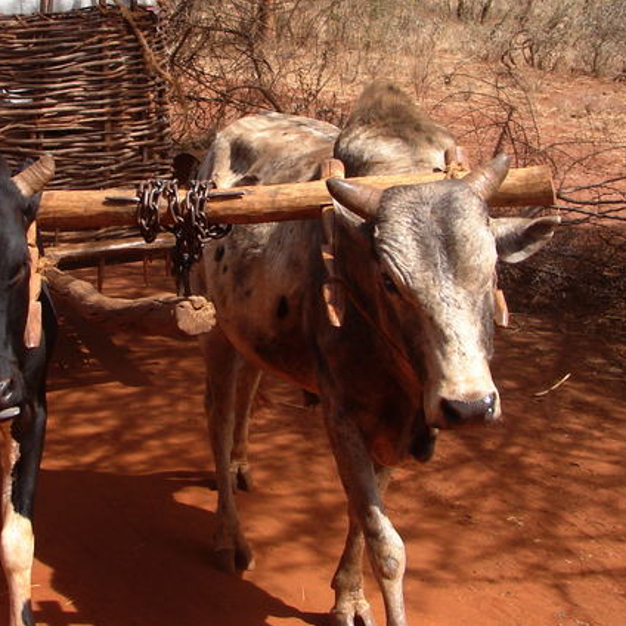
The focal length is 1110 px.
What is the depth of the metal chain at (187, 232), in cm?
341.2
